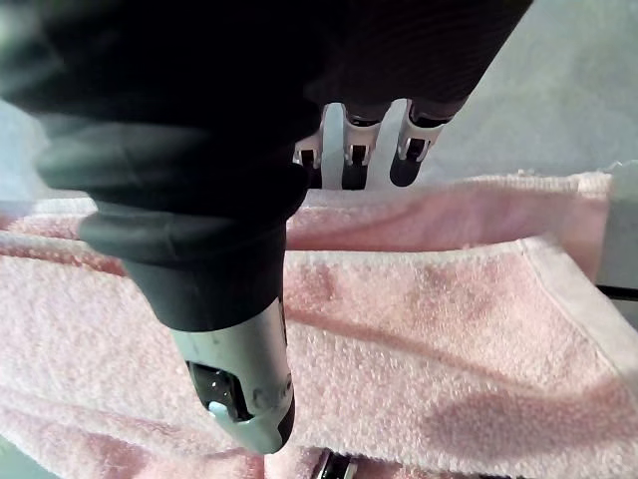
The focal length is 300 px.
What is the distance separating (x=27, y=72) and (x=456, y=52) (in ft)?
0.24

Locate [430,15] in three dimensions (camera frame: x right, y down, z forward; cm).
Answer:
(2.1, -4.0, 5.1)

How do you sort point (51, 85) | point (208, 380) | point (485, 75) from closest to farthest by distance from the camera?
point (51, 85), point (208, 380), point (485, 75)

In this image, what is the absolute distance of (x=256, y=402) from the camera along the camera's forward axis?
0.235 ft

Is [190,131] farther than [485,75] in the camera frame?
No

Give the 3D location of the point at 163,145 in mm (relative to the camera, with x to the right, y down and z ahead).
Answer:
(-22, -16, 45)

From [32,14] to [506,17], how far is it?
0.07 metres

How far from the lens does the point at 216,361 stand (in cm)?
6.5

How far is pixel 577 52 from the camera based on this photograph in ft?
0.43

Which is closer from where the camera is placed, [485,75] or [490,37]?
[490,37]

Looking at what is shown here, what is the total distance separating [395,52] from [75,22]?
53mm

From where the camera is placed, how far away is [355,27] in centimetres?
5.1

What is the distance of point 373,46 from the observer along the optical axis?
0.06 meters

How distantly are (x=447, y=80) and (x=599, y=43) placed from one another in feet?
0.40

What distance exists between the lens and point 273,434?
79 millimetres

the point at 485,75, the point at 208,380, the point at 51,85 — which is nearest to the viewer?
the point at 51,85

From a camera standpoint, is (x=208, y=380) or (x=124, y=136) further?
(x=208, y=380)

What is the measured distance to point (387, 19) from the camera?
5.1 cm

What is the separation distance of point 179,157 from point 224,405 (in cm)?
5.5

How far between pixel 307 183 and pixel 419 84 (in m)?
0.04

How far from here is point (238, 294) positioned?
0.06 metres

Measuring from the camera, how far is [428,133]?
0.12 metres

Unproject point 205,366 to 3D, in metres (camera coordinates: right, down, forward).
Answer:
(-0.023, 0.025, 0.065)
